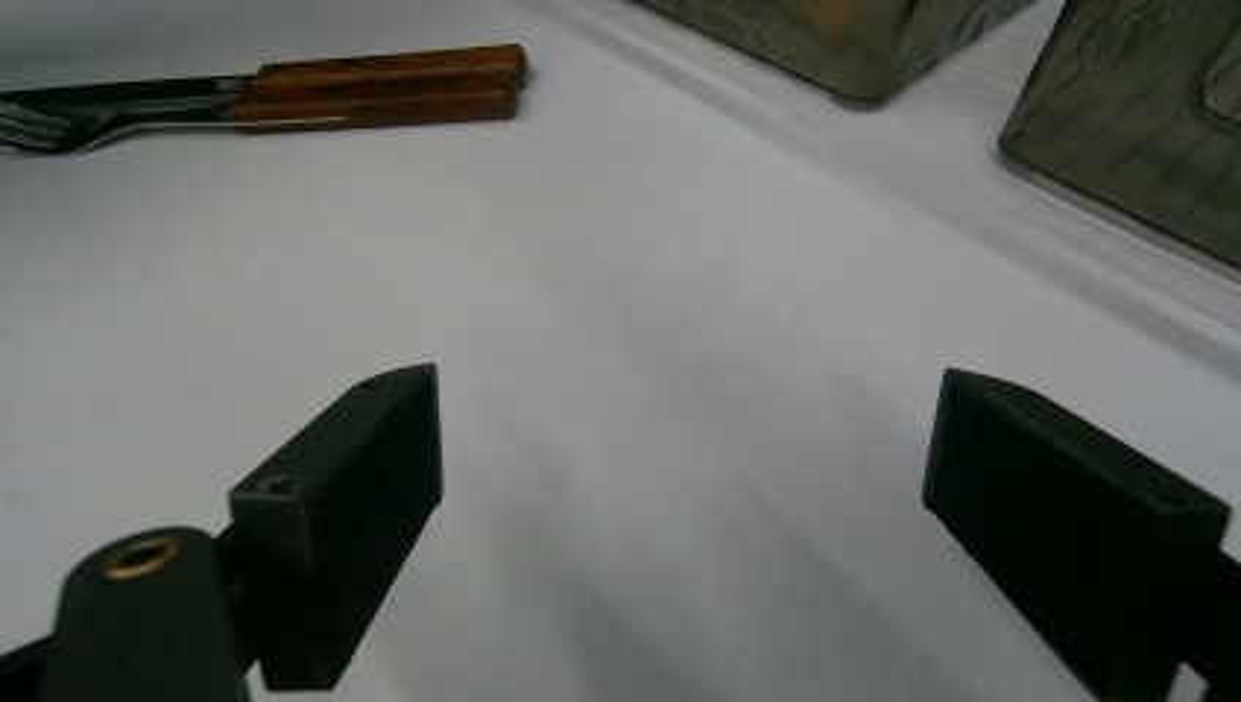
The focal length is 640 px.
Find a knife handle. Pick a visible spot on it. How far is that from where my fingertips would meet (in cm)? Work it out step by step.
Where the fingertips would meet: at (670, 388), depth ≈ 11.2 cm
Knife handle: at (458, 83), depth ≈ 21.0 cm
Ahead = object depth - fingertip depth = 21.0 - 11.2 = 9.8 cm
Right of the fingertips ≈ -6.2 cm
Down from the fingertips ≈ -9.6 cm
Straight-line distance = √(ahead² + right² + down²) = √(9.8² + (-6.2)² + (-9.6)²) = 15.1 cm
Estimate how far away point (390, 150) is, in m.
0.208
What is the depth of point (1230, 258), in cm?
15.4
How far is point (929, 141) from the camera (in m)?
0.192
